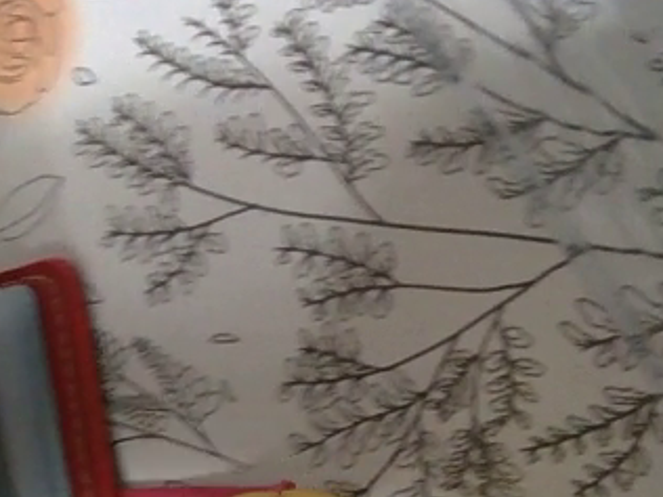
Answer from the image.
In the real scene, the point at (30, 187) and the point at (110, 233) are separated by 2.1 centimetres, point to point.
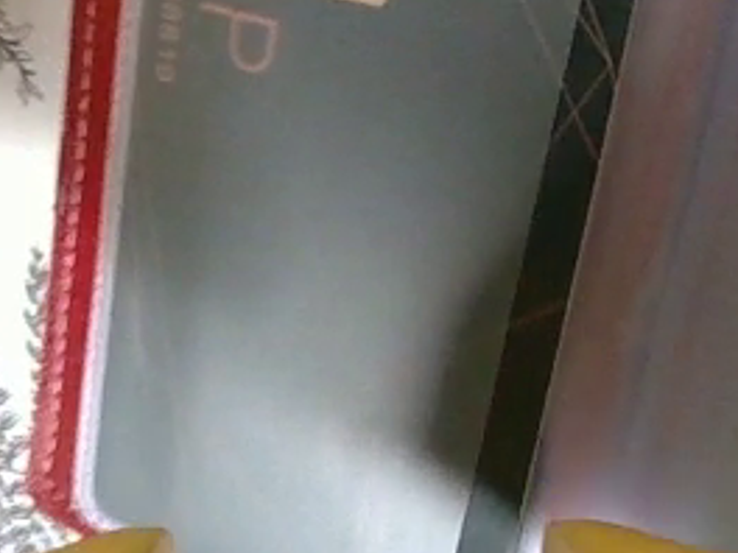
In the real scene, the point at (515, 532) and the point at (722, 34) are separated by 5.0 centimetres, point to point.
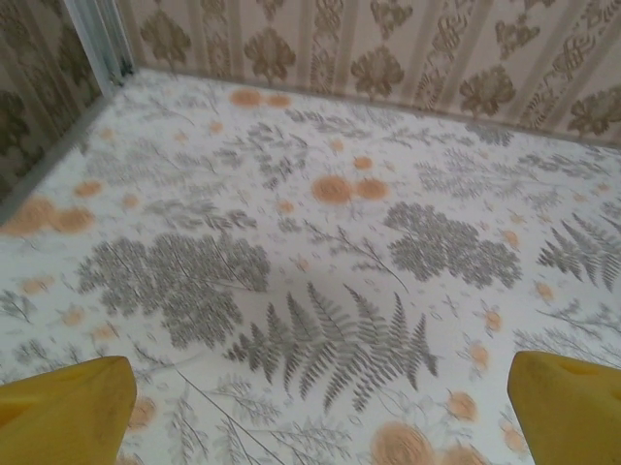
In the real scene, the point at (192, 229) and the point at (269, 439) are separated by 18.7 centimetres, point to point.
